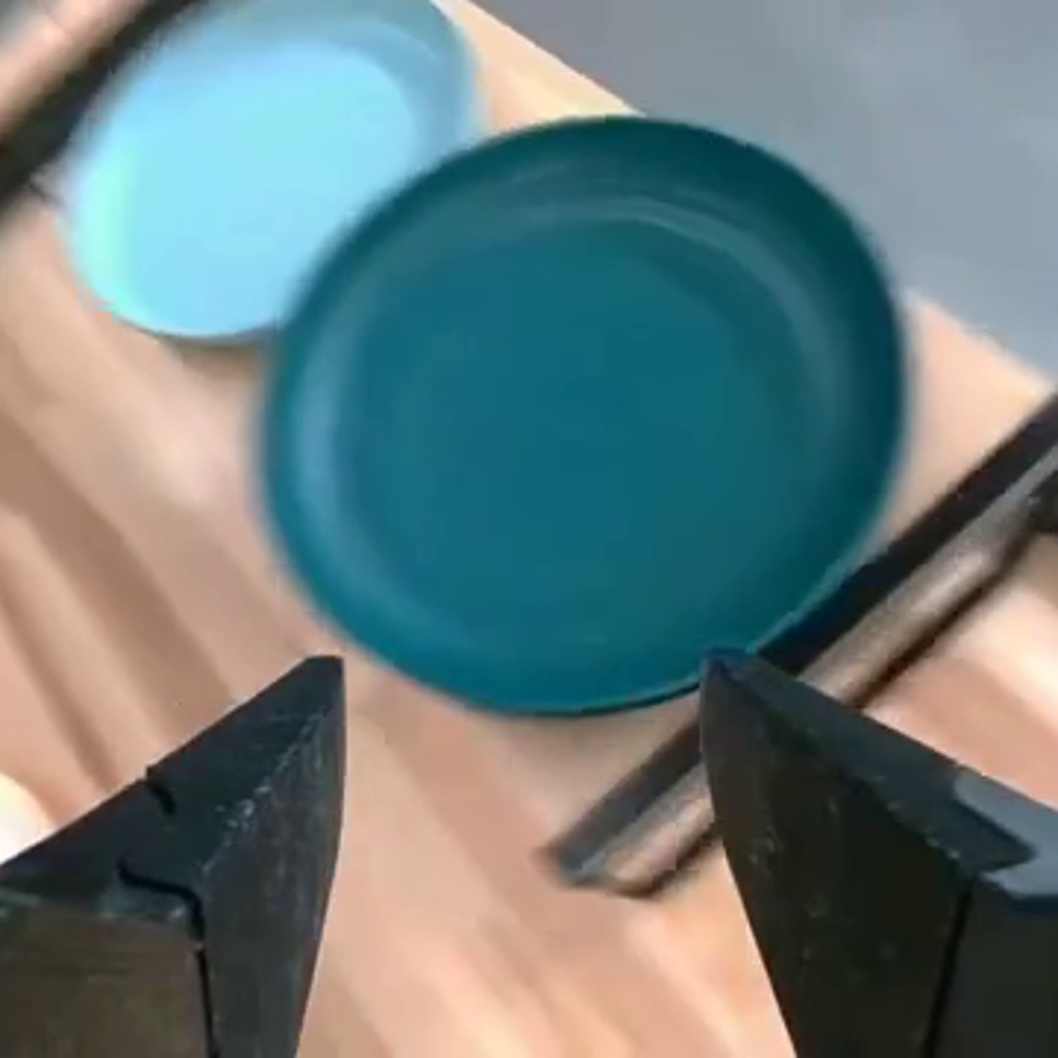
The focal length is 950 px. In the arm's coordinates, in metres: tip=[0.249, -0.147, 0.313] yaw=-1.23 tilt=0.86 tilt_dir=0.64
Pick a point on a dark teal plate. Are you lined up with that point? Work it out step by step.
Dark teal plate: pixel (580, 398)
Spot straight below the gripper: (720, 907)
Offset right in the image ≈ -0.017 m
Offset up in the image ≈ 0.147 m
Image right, in the arm's axes = (cos(yaw), sin(yaw)) = (cos(-1.23), sin(-1.23)) = (0.334, -0.942)
Image up, in the arm's axes = (-sin(yaw), cos(yaw)) = (0.942, 0.334)
Move = offset right × image right + offset up × image up = -0.017 × (0.334, -0.942) + 0.147 × (0.942, 0.334) = (0.133, 0.065) m
Goal = tip + move = (0.249, -0.147) + (0.133, 0.065) = (0.382, -0.082) m
Distance to move = √(0.133² + 0.065²) = 0.148 m
Lined up (within 0.02 m)? 0.148 ≥ 0.02, so no
